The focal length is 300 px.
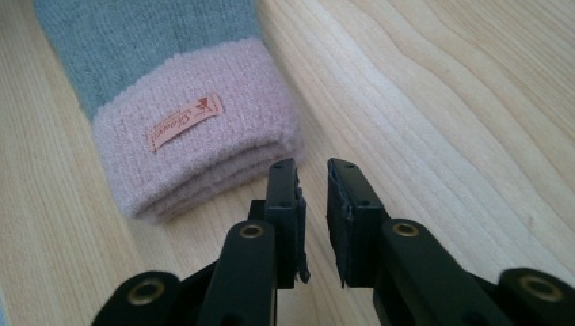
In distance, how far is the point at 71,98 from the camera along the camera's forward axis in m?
0.159

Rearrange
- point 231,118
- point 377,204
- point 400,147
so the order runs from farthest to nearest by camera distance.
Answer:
point 400,147 > point 231,118 > point 377,204

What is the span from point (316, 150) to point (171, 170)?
64mm

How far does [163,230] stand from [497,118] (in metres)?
0.161

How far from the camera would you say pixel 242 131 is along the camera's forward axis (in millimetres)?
112

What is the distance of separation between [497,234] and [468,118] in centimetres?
5.2

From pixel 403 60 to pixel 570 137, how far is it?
8.0 centimetres

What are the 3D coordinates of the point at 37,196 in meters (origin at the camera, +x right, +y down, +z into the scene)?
(-0.125, 0.016, 0.147)

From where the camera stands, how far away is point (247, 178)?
0.434ft

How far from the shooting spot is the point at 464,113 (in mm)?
136

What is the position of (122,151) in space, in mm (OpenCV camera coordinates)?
(-63, -5, 113)

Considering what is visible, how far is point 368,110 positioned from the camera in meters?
0.140

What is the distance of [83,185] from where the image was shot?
145 millimetres

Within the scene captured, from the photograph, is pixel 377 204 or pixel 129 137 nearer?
pixel 377 204

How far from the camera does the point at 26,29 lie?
6.90 inches

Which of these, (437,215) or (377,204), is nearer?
(377,204)

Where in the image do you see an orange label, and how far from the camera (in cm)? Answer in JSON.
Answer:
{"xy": [185, 121], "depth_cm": 11.2}

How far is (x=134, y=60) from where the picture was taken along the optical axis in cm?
14.6
